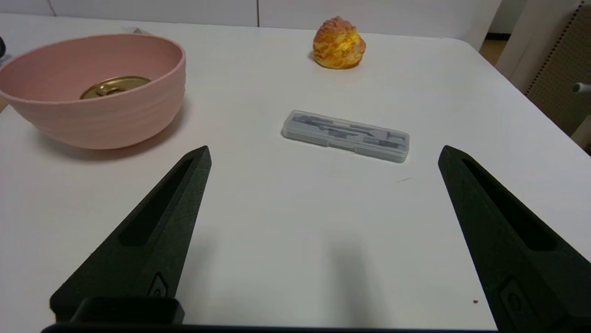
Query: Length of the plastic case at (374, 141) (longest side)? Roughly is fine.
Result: 13 centimeters.
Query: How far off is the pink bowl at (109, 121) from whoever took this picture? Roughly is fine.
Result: 24 centimeters.
